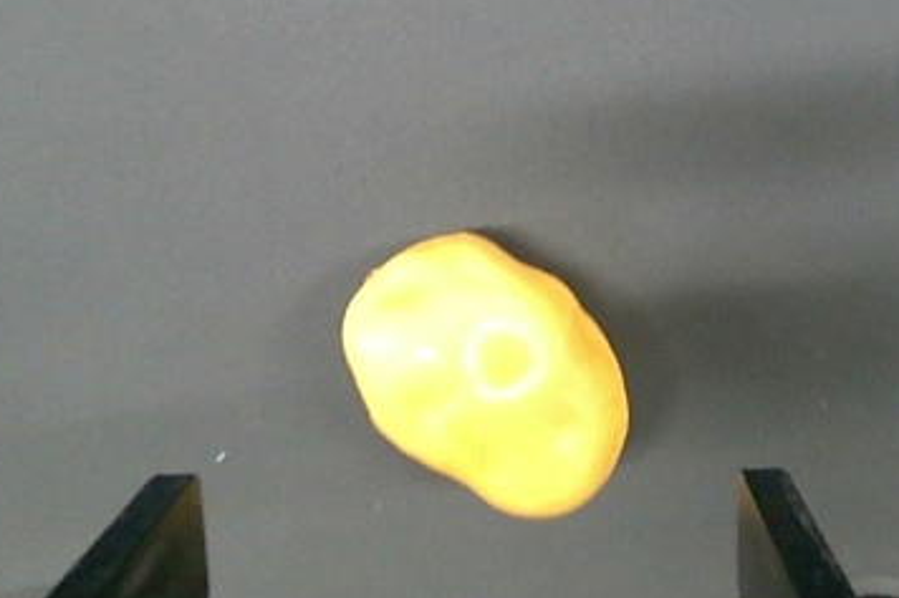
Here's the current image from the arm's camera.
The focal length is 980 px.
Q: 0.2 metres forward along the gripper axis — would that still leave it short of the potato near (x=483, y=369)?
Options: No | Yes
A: No
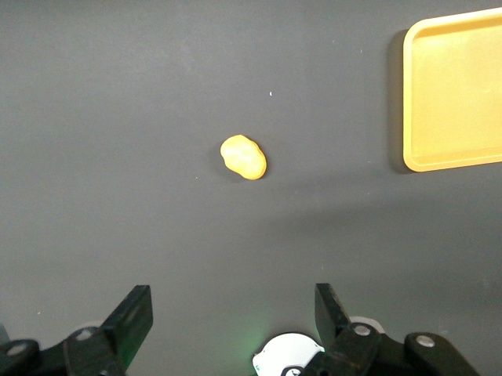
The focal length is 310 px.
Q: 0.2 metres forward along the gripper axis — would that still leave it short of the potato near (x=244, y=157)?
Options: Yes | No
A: Yes
